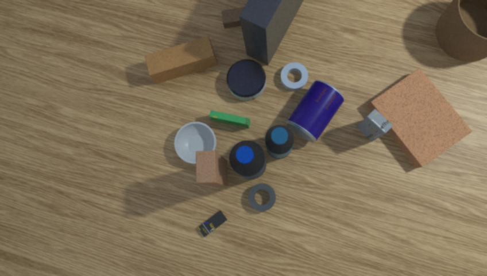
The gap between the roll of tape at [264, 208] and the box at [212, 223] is 2.3 in.
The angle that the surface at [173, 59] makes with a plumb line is 90°.
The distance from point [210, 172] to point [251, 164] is 3.0 in.
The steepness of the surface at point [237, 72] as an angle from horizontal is 0°.
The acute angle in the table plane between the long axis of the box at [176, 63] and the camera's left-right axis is 16°.
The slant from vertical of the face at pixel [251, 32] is 0°.
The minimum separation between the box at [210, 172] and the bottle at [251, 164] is 0.7 in.
